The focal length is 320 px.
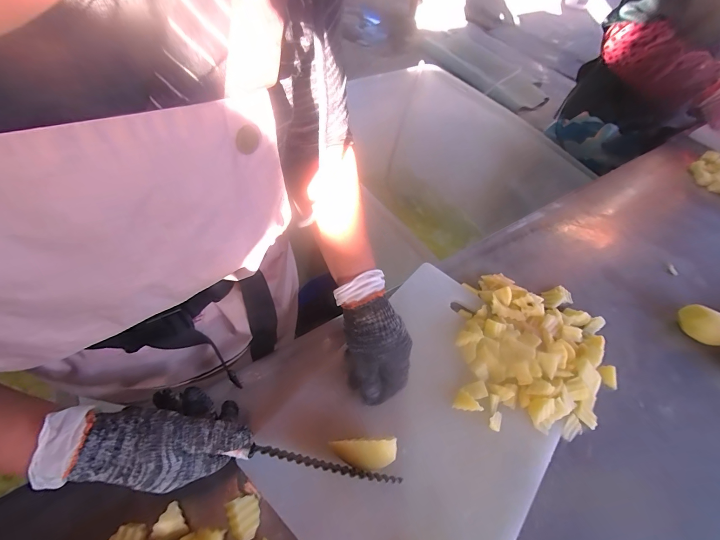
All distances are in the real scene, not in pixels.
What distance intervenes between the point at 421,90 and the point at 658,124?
2.567 feet

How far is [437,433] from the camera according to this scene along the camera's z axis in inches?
13.95

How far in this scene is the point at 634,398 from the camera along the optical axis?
0.405 metres

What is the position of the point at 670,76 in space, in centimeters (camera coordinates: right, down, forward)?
(79.0, -49.4, 81.2)

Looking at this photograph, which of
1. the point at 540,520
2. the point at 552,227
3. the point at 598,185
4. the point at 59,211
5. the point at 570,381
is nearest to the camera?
the point at 59,211

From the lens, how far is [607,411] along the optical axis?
39.8 cm

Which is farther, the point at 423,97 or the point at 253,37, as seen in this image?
the point at 423,97

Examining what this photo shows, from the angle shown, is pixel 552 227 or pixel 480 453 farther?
pixel 552 227

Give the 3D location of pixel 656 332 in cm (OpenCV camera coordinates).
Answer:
(43.4, 9.1, 46.8)

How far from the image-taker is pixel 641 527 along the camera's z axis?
33.0cm

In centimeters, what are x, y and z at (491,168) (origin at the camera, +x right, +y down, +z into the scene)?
(49.7, -38.4, 120.9)

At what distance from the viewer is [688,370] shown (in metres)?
0.436

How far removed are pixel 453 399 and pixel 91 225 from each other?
14.56 inches

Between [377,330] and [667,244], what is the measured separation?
60.7cm

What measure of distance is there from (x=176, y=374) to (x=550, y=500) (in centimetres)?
42.2

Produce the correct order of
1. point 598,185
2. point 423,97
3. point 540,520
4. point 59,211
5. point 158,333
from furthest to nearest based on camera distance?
point 423,97, point 598,185, point 540,520, point 158,333, point 59,211

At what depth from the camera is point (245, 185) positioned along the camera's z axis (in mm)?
196

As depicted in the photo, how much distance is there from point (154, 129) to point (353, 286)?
0.692 feet

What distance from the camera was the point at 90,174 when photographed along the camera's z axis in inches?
5.68

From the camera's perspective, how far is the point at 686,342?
0.463 meters

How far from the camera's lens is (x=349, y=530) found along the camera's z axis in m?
0.300

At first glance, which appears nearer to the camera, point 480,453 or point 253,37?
point 253,37

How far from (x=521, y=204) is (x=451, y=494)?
1.056 meters
